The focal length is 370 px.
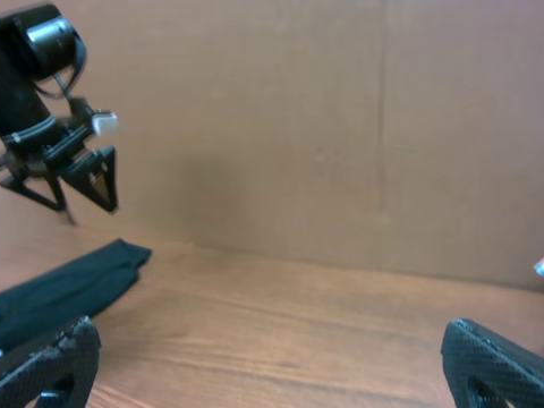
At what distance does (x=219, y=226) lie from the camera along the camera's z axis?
2.569 feet

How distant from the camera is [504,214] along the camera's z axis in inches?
21.19

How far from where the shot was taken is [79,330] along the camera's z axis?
8.7 centimetres

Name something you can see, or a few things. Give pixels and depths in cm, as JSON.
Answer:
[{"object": "brown cardboard wall", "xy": [365, 113], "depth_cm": 54.9}]

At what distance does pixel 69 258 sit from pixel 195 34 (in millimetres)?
587

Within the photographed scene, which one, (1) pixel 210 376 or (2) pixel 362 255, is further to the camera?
(2) pixel 362 255

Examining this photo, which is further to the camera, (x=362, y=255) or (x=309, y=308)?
(x=362, y=255)

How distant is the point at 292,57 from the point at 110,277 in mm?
535

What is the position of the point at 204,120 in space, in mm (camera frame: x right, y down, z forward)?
(-123, -152, 667)

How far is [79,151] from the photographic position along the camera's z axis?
40.3 centimetres

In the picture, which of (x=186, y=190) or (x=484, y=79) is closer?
(x=484, y=79)

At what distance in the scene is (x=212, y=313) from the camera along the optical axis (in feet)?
1.99

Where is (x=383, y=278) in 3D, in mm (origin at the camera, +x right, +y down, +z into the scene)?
(195, 130, 644)

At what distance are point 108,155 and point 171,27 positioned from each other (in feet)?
1.00

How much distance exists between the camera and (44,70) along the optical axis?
0.38 metres

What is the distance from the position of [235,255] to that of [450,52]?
529 millimetres

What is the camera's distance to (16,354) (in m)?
0.07

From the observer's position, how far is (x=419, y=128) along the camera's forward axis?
0.53 m
